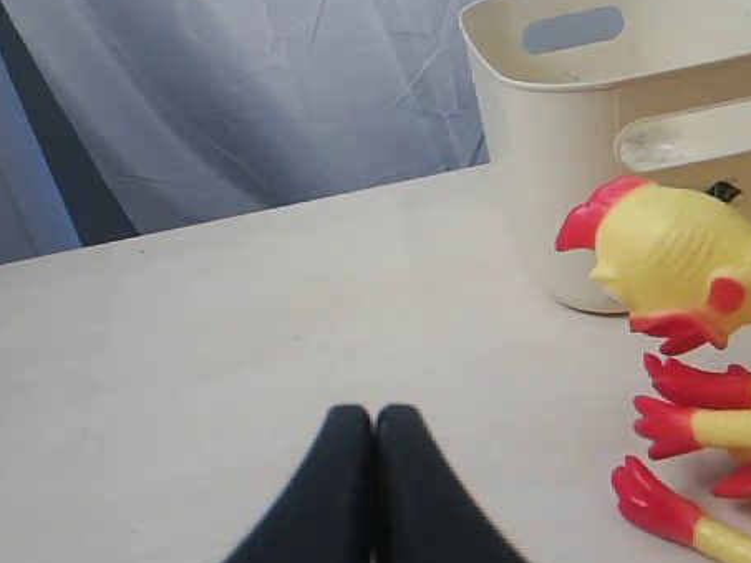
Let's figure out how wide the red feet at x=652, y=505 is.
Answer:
Approximately 0.8 in
